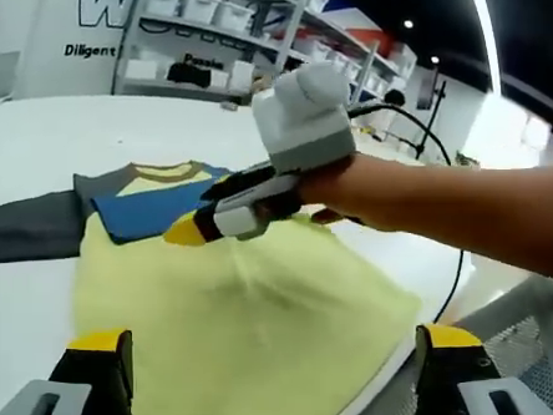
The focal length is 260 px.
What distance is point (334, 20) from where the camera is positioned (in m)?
3.260

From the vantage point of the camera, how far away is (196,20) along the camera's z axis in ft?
5.544

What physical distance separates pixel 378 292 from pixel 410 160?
161.0 cm

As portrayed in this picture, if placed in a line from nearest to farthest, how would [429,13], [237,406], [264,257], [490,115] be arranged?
1. [237,406]
2. [264,257]
3. [429,13]
4. [490,115]

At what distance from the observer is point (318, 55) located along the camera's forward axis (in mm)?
2755

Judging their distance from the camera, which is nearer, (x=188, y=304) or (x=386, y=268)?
(x=188, y=304)

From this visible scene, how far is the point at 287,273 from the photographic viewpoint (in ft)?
0.975

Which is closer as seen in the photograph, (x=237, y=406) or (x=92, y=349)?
(x=92, y=349)

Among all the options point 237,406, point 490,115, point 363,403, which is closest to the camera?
point 237,406

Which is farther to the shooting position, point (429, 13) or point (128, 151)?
point (429, 13)

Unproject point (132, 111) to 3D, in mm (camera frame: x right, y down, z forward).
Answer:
(-447, -301, 698)

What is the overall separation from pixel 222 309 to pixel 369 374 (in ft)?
0.495

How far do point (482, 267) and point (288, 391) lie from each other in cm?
58.8

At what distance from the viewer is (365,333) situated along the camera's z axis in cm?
24.5

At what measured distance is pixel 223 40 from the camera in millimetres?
2496

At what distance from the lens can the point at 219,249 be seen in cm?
29.6

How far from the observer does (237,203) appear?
0.648 feet

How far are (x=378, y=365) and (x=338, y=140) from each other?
0.210 m

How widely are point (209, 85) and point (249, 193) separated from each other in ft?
7.433

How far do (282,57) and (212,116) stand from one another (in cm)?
190.5

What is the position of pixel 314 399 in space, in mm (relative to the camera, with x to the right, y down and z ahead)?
(30, 151, 167)

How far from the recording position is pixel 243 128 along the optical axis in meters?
0.852

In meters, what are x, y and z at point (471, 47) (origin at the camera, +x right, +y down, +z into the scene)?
(3.559, -2.952, 3.170)
